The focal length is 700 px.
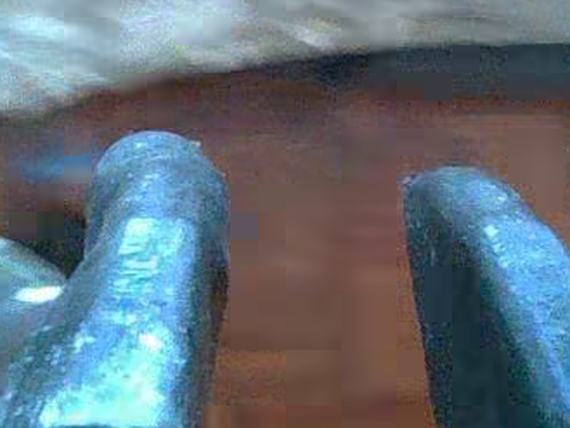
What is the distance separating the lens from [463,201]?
8.2 centimetres

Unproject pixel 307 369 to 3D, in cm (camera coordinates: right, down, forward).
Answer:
(2.4, 16.7, 76.4)

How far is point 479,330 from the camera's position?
70 mm

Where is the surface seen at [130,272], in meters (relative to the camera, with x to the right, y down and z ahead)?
(-0.014, 0.005, 0.063)

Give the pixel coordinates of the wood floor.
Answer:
(321, 139)

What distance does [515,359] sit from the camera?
0.205 ft

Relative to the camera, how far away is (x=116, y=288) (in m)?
0.062

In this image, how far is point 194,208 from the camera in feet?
0.248

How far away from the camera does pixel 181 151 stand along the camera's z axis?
9.0 cm

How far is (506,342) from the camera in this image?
6.4 centimetres

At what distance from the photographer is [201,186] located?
0.082 m
